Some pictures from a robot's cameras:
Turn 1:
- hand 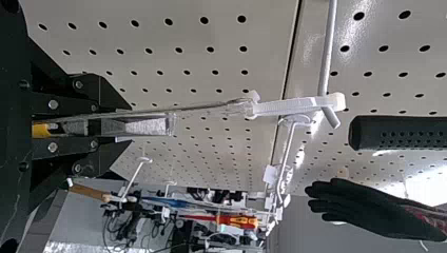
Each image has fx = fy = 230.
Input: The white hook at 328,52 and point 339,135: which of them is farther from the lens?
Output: point 339,135
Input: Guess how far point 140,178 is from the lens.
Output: 62.5 cm
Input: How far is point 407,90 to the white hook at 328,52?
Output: 12.4 cm
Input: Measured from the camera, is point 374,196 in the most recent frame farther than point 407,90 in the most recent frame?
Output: yes
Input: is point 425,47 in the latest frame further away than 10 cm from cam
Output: yes
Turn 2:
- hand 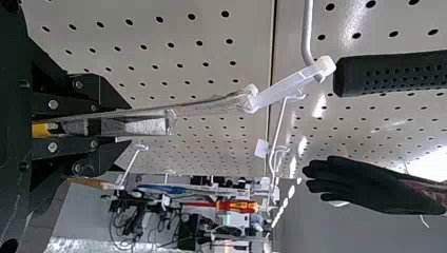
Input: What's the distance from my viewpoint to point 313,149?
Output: 41.1 cm
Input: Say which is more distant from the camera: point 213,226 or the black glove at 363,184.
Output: point 213,226
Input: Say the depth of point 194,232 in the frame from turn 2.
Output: 350.5 cm
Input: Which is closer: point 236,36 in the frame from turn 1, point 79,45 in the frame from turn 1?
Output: point 236,36 in the frame from turn 1
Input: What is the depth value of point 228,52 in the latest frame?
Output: 22.5 cm
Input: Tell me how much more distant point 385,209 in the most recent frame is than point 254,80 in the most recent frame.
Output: 9.1 cm
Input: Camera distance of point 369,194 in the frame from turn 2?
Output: 35.6 cm
